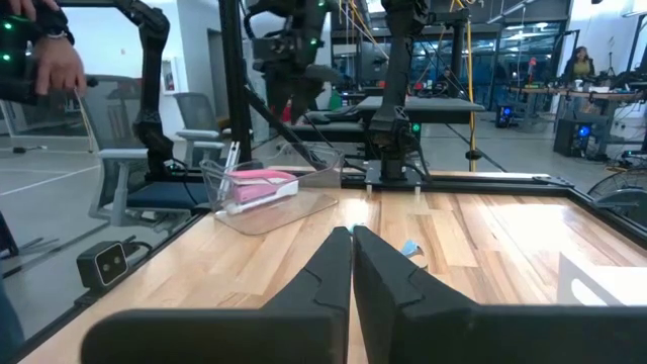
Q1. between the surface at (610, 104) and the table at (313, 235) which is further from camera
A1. The surface at (610, 104) is further away.

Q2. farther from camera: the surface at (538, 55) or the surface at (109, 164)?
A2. The surface at (538, 55) is farther.

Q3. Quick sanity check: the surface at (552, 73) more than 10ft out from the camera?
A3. yes

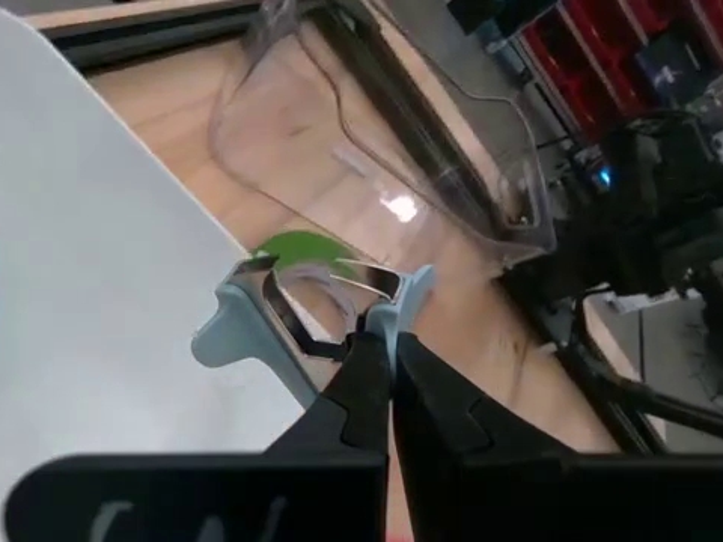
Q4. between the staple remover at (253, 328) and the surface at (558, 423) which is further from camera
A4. The surface at (558, 423) is further away.

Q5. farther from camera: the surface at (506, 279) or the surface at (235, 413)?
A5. The surface at (506, 279) is farther.

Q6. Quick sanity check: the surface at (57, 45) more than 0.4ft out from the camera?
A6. yes

